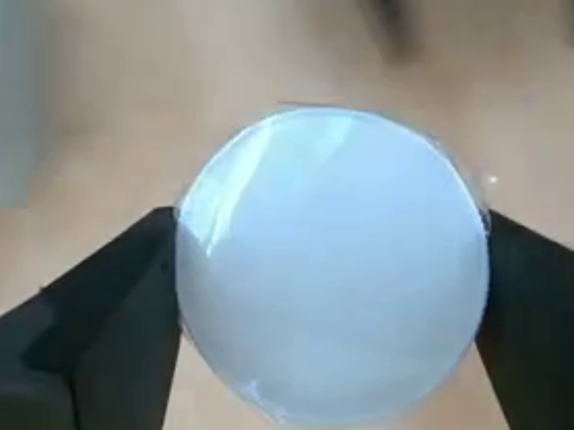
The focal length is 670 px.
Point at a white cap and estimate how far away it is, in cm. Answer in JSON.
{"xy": [331, 222], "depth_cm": 9.7}
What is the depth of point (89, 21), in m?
0.286
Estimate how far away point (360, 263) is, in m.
0.095
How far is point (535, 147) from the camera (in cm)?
22.0
